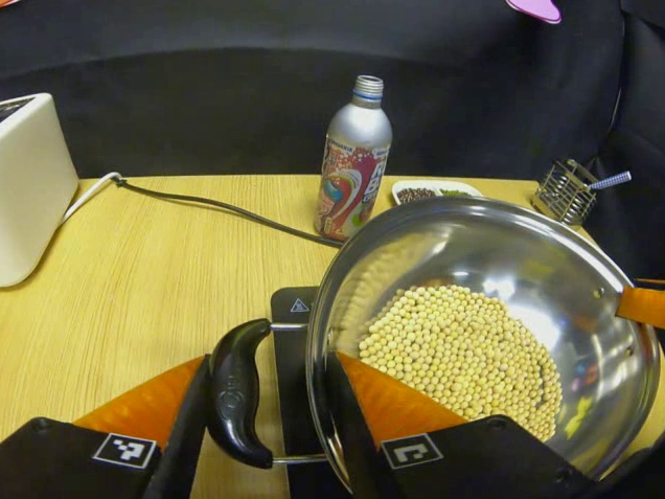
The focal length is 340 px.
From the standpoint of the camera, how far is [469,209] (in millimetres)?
223

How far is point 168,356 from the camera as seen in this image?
0.219 m

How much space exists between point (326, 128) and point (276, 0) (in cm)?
26.1

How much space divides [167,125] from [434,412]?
0.536 metres

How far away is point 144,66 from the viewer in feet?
1.202

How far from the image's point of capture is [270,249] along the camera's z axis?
12.93 inches

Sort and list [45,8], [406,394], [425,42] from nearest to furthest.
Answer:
[406,394] < [45,8] < [425,42]

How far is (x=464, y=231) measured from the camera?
228 mm

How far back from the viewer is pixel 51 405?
15.4cm

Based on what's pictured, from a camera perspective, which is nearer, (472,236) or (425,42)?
(472,236)

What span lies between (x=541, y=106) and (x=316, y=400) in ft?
2.255

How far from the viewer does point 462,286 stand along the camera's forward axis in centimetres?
23.6

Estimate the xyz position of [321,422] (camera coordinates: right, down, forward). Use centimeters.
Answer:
(-0.1, 7.2, 10.8)

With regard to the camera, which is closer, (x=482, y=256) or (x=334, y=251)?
(x=482, y=256)

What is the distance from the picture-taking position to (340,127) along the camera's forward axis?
266 mm

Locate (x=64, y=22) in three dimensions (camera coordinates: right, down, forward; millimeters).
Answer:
(-380, -377, 256)

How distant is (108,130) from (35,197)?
243mm

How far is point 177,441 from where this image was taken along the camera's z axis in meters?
0.076

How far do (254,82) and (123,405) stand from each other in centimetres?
50.3

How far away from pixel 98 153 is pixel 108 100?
0.352 ft

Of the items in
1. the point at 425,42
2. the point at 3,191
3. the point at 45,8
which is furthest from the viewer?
the point at 425,42

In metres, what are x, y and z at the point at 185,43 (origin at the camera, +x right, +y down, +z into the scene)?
(-0.203, -0.340, 0.365)
